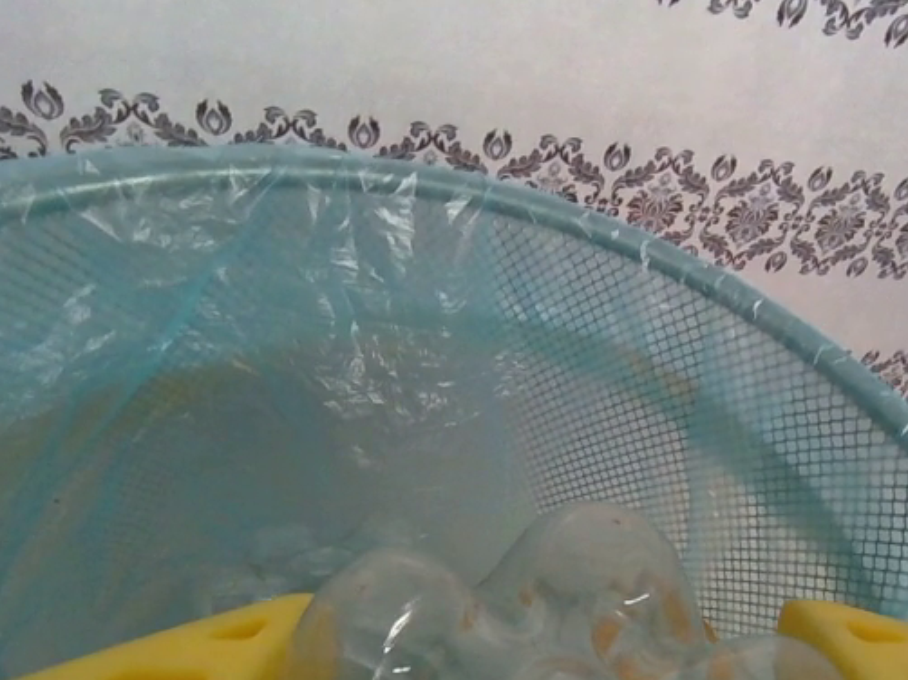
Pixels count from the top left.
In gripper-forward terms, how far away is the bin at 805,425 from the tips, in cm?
It's 9 centimetres.
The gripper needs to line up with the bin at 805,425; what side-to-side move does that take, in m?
Approximately 0.06 metres to the right.
